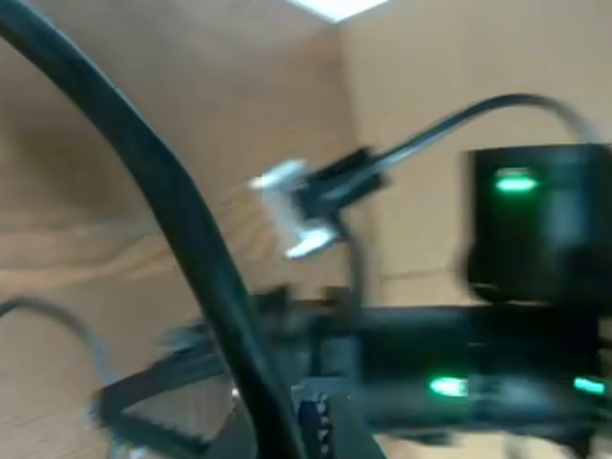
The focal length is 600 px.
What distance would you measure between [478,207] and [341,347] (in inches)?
3.26

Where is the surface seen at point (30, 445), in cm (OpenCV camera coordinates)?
(-19.1, 14.9, 41.2)

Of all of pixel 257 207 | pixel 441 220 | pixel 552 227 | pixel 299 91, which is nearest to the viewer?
pixel 552 227

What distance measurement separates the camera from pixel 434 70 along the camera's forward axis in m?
0.850

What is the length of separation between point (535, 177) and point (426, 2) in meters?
0.676

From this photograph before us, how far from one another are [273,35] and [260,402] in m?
0.739

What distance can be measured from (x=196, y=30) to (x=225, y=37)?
5.0 cm

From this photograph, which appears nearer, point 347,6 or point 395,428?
point 395,428

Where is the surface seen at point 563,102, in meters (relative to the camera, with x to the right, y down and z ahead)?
(0.327, -0.162, 0.762)

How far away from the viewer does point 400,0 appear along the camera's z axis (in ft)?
2.842

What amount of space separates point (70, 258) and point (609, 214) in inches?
14.83

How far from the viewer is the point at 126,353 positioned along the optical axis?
492 millimetres

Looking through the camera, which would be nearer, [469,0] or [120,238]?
[120,238]

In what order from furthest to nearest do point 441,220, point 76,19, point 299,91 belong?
point 441,220
point 299,91
point 76,19

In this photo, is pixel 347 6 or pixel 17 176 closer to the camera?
pixel 17 176

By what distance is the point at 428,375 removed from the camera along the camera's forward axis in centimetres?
25.0

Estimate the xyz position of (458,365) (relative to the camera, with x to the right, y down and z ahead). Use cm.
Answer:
(6.3, 5.6, 25.0)

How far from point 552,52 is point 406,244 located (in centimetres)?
32.7

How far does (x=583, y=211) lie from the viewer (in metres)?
0.242

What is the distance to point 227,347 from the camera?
0.259 feet

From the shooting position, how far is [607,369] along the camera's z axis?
0.780 ft

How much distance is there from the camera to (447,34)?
833 millimetres

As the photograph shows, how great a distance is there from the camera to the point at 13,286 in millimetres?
419
